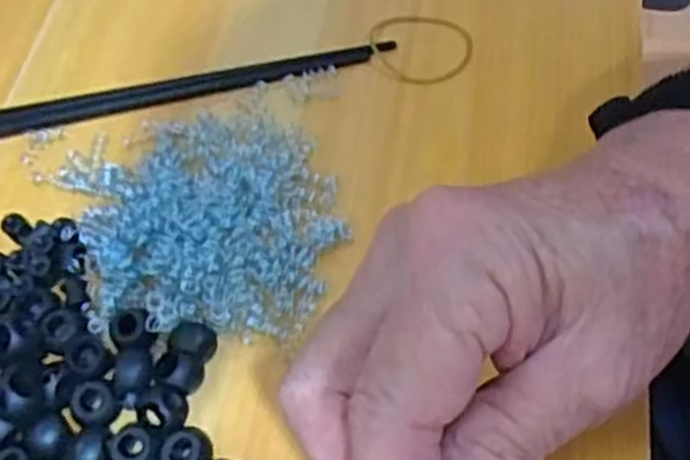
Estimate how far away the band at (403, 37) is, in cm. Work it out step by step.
Endpoints: (369, 40), (474, 40)
Actual span ≈ 5.0 cm
Span in the image = 474 − 369 = 105 px
Focal length ≈ 820 px
Depth = focal length × actual span / span in the image = 820 × 5.0 / 105 = 39.0 cm
